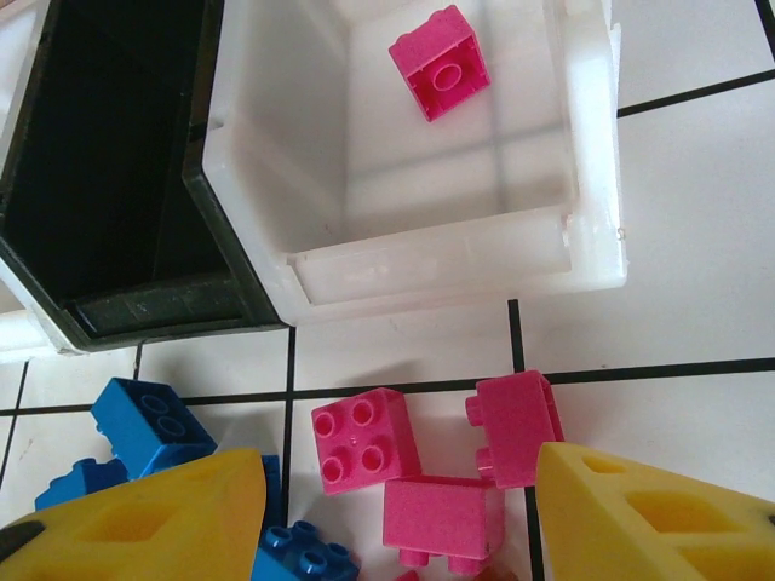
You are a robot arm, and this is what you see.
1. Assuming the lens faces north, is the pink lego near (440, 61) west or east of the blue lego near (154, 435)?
east
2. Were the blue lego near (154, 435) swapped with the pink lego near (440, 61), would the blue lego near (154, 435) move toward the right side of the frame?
yes
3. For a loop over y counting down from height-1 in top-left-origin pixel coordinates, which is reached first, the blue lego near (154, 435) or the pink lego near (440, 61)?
the blue lego
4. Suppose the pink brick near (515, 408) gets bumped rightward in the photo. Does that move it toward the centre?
no
